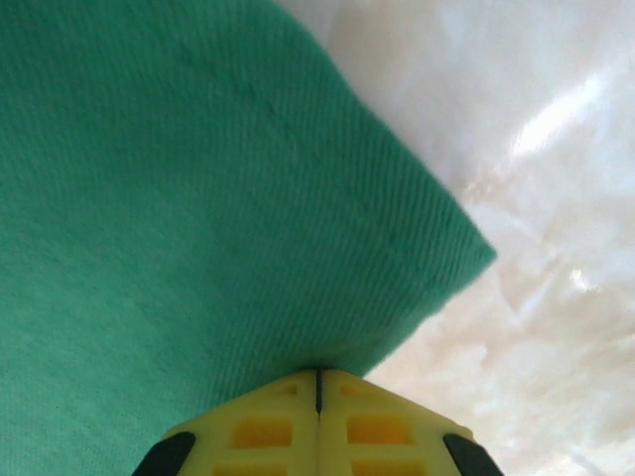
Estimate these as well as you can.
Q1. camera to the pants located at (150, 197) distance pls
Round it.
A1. 9 cm

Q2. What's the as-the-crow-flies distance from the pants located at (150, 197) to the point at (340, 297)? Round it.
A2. 5 cm

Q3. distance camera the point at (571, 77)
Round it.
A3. 8 cm

